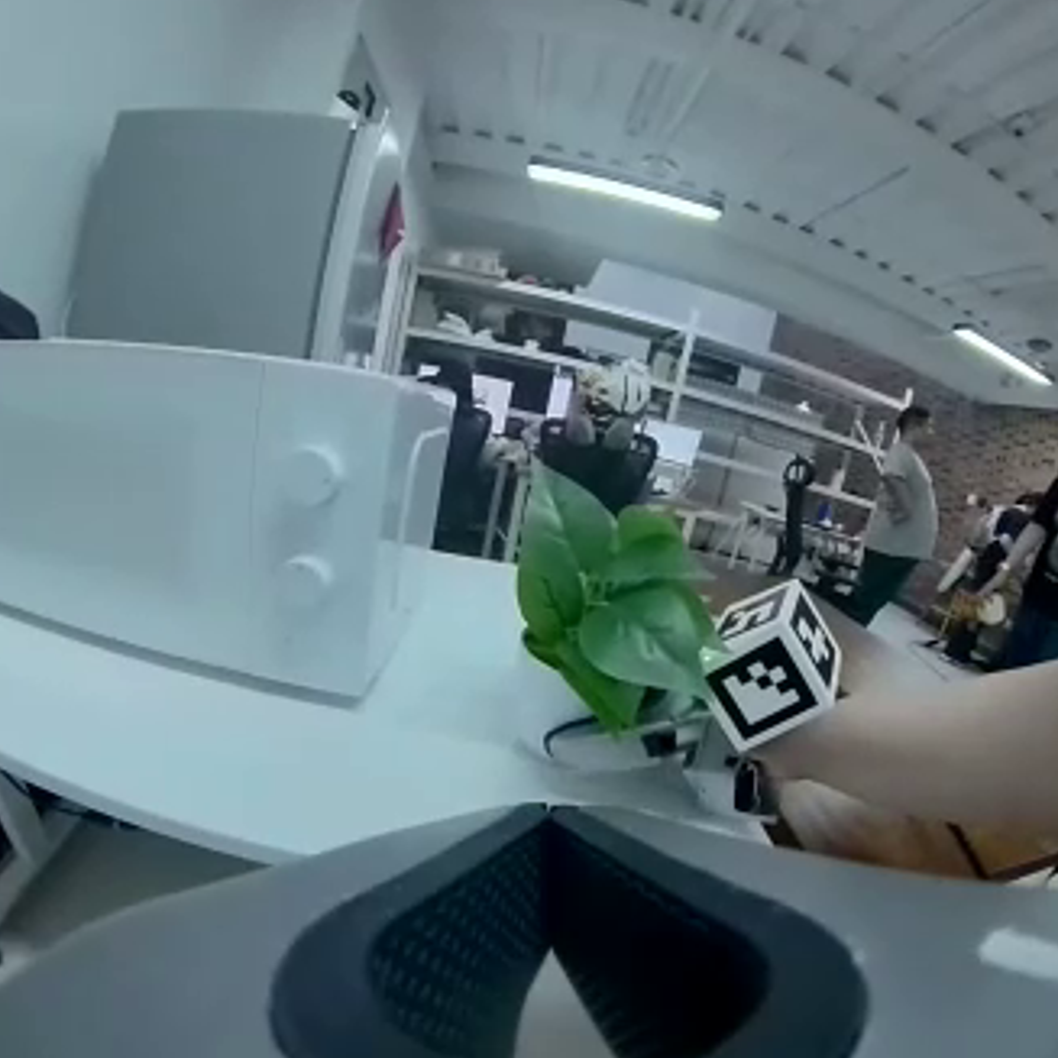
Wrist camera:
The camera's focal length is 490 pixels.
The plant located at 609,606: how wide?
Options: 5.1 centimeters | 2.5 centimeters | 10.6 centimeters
10.6 centimeters
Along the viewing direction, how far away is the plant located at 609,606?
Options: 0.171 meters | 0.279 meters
0.279 meters
